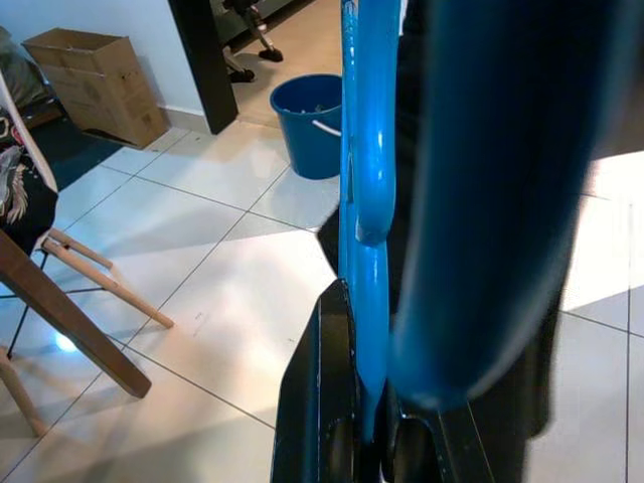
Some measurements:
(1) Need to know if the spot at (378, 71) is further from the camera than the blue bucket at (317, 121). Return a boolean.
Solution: false
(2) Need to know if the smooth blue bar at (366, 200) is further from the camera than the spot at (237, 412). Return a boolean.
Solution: false
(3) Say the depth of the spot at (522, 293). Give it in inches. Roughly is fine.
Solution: about 3 inches
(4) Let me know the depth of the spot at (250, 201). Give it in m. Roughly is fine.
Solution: about 1.22 meters
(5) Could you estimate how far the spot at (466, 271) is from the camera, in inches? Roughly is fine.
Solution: about 3 inches
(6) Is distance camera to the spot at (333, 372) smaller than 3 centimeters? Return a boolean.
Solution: false
